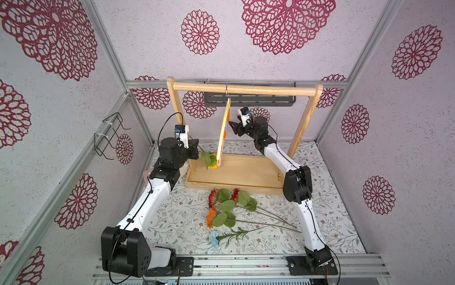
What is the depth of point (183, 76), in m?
0.929
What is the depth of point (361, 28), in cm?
77.3
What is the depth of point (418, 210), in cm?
63.1
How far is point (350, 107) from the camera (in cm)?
96.2
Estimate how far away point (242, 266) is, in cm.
77.1
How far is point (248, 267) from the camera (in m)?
0.766
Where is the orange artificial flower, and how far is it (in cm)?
(214, 218), 81.9 cm
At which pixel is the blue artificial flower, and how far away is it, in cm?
(214, 238), 78.7 cm
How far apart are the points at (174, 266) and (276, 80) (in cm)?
100.1
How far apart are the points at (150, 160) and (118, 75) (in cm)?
51.1
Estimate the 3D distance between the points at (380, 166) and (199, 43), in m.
0.988
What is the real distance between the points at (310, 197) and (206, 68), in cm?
77.2
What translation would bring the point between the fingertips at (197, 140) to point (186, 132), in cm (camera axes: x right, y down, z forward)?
-2.8, -2.1, -10.6
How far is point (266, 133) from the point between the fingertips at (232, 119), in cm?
22.8
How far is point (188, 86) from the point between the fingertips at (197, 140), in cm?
24.2
